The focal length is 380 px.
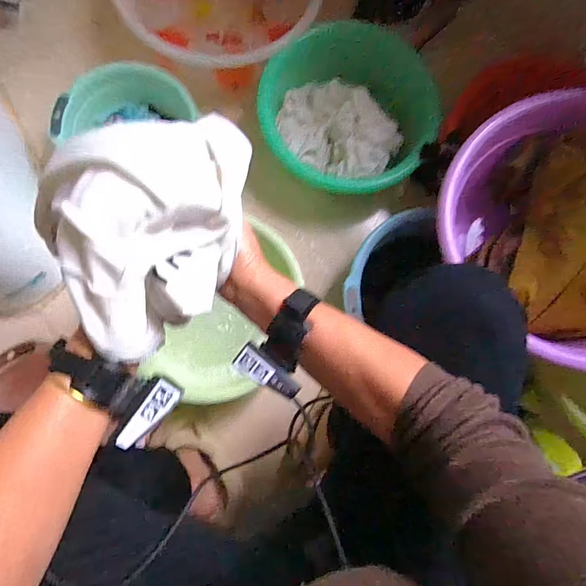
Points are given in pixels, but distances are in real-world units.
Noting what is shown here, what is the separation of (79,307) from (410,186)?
71.0 centimetres

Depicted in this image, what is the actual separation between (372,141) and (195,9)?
477mm

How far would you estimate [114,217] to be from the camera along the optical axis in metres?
0.283

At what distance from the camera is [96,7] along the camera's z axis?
0.833 metres

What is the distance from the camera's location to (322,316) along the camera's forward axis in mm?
349

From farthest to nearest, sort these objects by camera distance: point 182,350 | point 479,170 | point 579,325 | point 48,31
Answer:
point 48,31 → point 182,350 → point 479,170 → point 579,325

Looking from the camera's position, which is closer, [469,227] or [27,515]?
[27,515]

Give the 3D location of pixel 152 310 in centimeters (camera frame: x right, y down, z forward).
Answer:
(-12.5, 1.6, 33.7)

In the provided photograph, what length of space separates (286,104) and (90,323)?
616 mm

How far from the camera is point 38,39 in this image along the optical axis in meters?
0.794

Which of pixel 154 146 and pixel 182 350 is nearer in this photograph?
pixel 154 146

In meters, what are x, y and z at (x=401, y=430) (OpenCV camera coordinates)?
(0.088, 0.111, 0.309)

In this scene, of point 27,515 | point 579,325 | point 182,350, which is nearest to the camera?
point 27,515

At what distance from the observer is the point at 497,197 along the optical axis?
0.614 m

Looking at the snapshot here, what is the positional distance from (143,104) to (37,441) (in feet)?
2.233

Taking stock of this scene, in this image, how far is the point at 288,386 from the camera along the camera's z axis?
360 mm

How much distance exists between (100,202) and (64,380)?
145 mm

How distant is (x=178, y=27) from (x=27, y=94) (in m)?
0.360

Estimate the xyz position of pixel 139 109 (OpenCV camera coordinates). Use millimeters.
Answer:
(-303, -363, 753)

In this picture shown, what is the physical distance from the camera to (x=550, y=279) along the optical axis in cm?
53.9

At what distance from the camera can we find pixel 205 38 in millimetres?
790

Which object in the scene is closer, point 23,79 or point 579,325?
point 579,325

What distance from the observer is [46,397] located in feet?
0.980
